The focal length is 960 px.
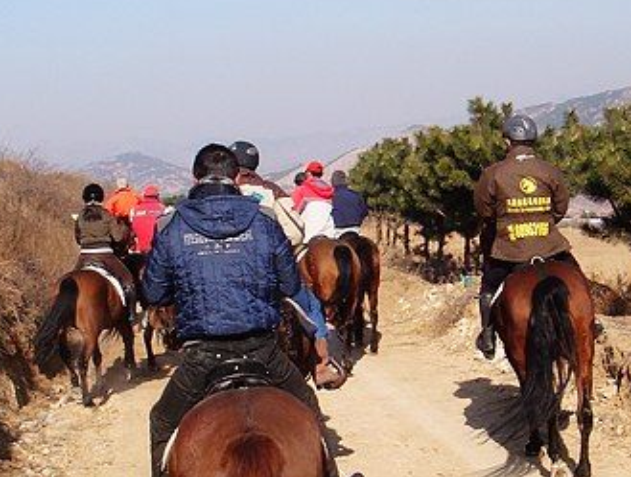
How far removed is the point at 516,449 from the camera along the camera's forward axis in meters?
8.93

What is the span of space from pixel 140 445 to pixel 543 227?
4.68m

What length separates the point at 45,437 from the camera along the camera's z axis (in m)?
10.3

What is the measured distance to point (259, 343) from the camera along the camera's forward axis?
5.31m

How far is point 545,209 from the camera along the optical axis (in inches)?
339

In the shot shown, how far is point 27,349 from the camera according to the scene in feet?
41.7

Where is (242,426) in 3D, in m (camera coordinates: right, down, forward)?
(-0.34, 0.88, 4.45)

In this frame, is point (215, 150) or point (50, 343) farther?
point (50, 343)

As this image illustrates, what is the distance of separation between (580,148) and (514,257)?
9880 mm

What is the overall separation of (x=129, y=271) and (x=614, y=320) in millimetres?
6746

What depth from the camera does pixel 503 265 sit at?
8.88m

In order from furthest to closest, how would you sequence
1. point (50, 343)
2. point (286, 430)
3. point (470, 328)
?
point (470, 328) > point (50, 343) > point (286, 430)

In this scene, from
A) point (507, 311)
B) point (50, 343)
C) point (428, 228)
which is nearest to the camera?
point (507, 311)

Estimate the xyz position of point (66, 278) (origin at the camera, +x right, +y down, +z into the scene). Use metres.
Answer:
(-3.00, 0.51, 11.92)

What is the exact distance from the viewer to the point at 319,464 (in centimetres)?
444

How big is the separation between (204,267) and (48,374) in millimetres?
8163

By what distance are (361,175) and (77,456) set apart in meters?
33.3

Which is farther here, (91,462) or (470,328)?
(470,328)

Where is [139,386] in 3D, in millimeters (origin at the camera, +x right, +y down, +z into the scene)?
(-2342, 1974, 12850)

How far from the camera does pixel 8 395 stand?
11151 mm

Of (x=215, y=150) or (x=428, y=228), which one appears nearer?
(x=215, y=150)

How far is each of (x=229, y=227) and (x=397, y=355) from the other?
932 cm

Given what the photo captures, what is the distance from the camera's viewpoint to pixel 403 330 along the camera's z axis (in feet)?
55.0
